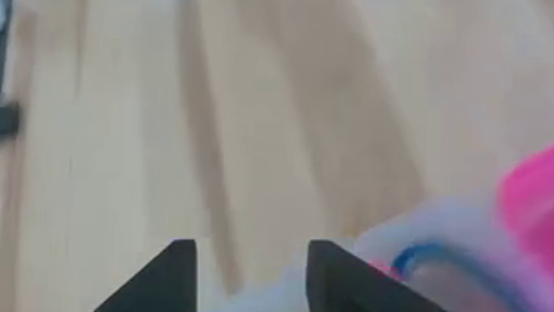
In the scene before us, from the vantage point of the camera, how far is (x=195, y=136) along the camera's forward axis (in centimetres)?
32.1

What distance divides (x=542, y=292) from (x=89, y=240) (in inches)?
8.16

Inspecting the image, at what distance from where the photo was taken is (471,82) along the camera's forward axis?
12.04 inches

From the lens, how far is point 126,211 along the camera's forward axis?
11.94 inches

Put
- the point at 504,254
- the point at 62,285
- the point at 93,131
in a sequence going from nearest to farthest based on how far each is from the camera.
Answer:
the point at 504,254
the point at 62,285
the point at 93,131

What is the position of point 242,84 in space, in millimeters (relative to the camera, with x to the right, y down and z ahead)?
(-21, -40, 335)

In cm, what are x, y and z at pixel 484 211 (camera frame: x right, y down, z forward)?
(8.8, 2.4, 26.8)

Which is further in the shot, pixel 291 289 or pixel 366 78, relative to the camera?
pixel 366 78

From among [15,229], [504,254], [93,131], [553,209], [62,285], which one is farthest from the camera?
[93,131]

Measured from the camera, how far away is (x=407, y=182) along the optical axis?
0.282m

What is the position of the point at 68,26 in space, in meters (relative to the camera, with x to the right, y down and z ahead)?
(-0.146, -0.091, 0.396)

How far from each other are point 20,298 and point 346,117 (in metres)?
0.191

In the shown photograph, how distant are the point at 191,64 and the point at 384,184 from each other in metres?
0.139

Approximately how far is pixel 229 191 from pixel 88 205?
8.0 cm

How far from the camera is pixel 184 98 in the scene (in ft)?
1.109

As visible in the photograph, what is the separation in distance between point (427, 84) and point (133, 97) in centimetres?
16.5

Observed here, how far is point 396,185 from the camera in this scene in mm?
282

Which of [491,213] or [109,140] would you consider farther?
[109,140]

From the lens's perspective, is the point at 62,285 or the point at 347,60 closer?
the point at 62,285

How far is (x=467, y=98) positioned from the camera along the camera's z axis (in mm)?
301

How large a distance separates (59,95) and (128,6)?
80 mm

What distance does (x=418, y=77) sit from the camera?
31.3cm

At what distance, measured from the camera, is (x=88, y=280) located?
0.285 meters
